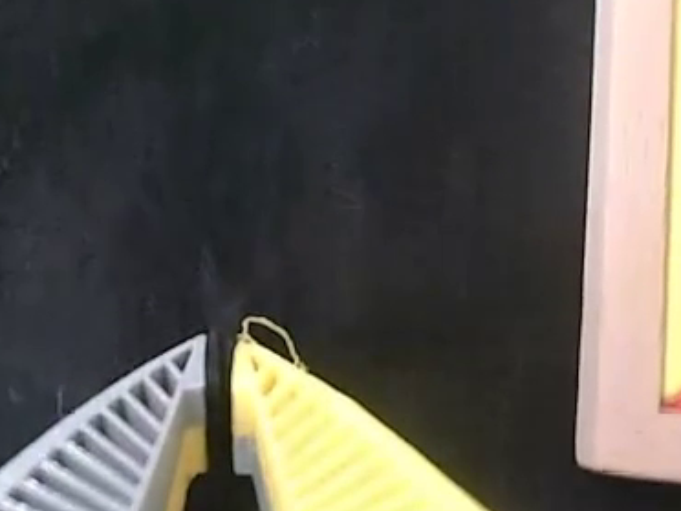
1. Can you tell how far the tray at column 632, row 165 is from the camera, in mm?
around 148 millimeters
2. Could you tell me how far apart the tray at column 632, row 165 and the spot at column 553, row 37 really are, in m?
around 0.027 meters
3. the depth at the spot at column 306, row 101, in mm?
around 152 millimeters
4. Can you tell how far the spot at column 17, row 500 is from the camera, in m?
around 0.094 meters
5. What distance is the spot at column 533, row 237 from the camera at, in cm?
around 14.8 centimeters
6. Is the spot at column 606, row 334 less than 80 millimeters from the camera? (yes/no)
no
